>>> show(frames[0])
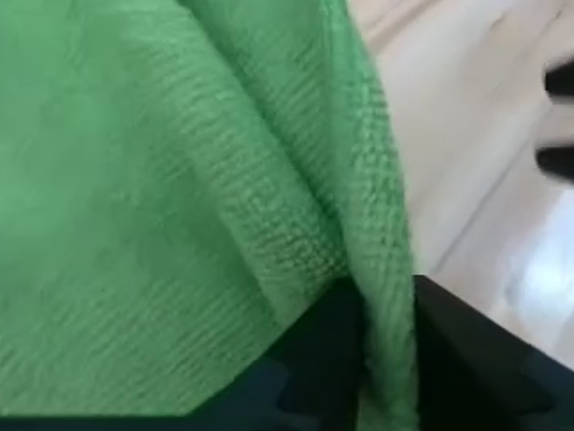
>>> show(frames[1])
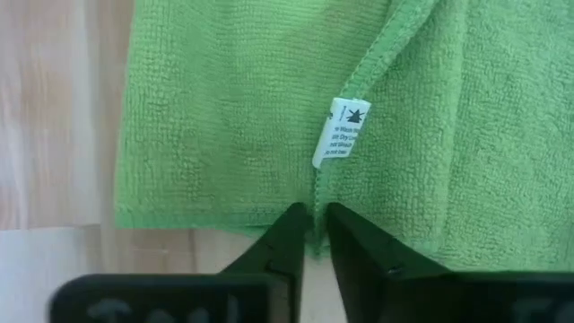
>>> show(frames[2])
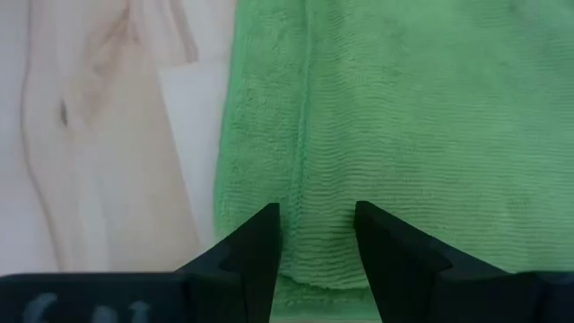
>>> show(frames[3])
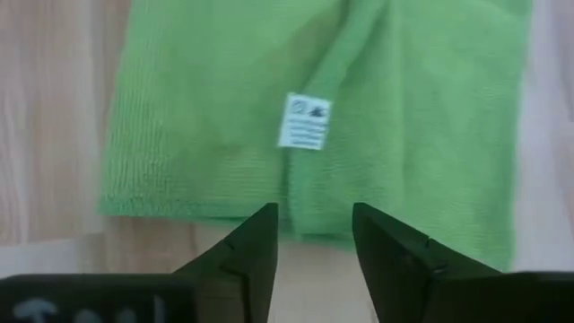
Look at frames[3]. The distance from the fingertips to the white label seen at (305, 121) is 4 cm.
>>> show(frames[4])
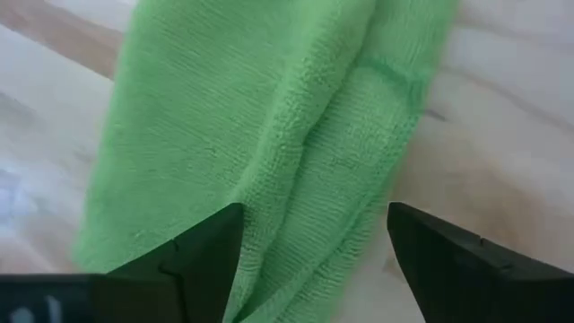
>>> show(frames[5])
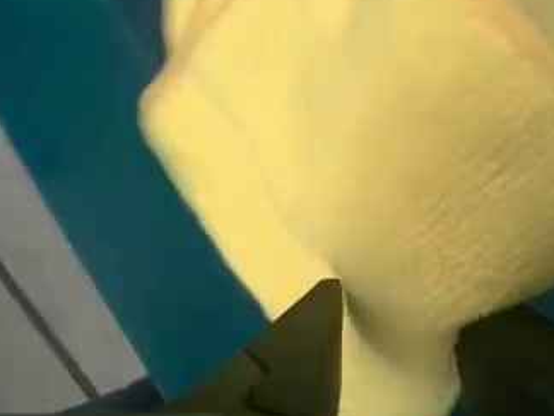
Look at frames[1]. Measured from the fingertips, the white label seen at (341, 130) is 3 cm away.
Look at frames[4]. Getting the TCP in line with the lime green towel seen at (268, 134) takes 2 cm to the left and 3 cm up.
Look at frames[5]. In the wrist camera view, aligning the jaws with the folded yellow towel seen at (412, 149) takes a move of 0 cm to the right and 3 cm up.
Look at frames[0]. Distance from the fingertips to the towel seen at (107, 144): 7 cm.
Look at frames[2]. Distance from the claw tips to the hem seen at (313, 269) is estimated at 2 cm.
